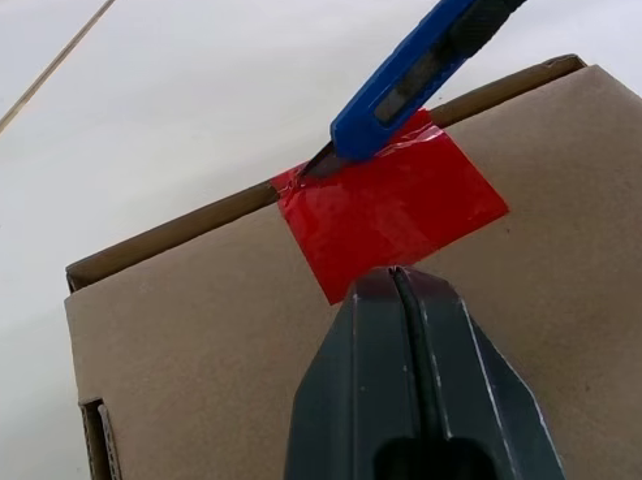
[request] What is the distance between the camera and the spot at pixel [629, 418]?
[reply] Somewhere near 8.1cm.
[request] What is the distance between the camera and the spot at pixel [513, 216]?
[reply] Somewhere near 11.3cm.
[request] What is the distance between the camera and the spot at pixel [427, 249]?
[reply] Somewhere near 11.2cm.
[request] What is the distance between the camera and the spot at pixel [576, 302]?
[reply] Somewhere near 9.8cm.
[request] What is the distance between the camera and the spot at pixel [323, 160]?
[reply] Somewhere near 12.7cm.
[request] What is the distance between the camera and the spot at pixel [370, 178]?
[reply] Somewhere near 12.5cm.
